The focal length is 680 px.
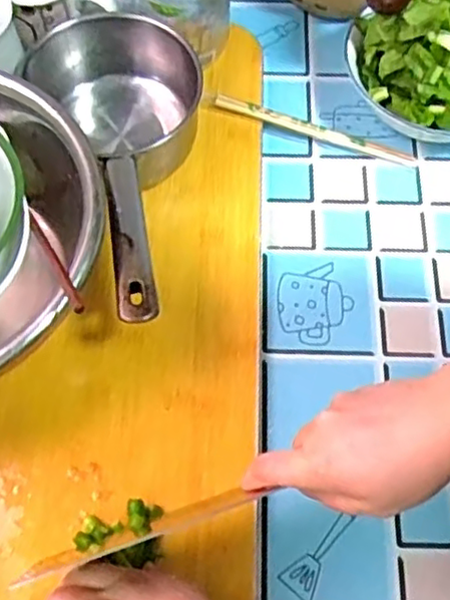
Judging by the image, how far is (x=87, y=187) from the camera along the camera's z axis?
0.49 m

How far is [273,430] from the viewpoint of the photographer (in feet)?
1.80

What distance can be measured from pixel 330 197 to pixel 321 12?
22.8 centimetres

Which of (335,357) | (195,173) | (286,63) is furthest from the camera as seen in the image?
(286,63)

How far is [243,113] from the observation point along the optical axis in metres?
0.66

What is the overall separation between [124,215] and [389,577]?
0.33 metres

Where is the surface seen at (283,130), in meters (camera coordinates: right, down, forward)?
(0.056, -0.163, 0.659)

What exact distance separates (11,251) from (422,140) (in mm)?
387

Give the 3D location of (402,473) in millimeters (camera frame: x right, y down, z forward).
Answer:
(93, 91, 356)

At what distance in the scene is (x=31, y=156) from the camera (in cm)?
56.8

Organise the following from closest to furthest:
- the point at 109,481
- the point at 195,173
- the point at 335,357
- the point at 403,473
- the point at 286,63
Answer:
the point at 403,473 < the point at 109,481 < the point at 335,357 < the point at 195,173 < the point at 286,63

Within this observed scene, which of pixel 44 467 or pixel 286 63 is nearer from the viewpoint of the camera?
pixel 44 467

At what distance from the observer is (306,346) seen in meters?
0.57

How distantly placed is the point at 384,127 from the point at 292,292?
0.660 ft

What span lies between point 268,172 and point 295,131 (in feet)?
0.17

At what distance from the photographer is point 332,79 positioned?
69.9 cm

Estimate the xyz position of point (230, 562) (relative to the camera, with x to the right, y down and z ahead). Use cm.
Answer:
(0.4, 18.8, 48.8)

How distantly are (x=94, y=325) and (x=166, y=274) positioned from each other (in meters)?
0.07

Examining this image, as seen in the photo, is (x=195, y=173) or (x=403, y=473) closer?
(x=403, y=473)

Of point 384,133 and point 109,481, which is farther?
point 384,133

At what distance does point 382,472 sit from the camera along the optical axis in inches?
14.12

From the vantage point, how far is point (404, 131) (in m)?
0.65

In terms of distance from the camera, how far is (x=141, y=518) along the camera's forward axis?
0.48 metres
